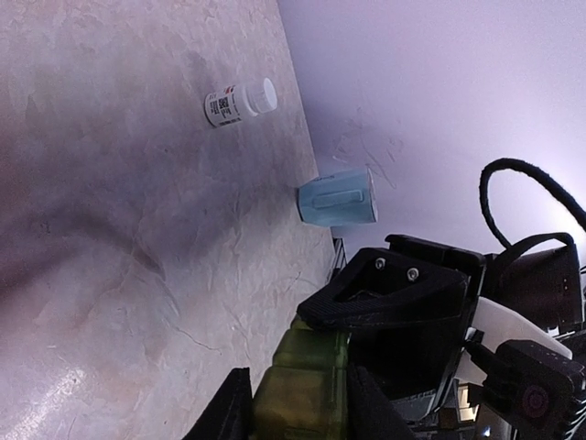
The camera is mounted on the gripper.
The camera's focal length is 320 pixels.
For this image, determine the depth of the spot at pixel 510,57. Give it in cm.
51.1 centimetres.
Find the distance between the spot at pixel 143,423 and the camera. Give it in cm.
15.0 centimetres.
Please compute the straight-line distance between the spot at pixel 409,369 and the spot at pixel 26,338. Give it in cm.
19.3 centimetres.
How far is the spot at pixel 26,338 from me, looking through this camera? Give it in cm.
9.9 centimetres.
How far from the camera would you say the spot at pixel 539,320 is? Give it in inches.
6.7 inches.
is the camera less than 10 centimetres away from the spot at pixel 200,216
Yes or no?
No.
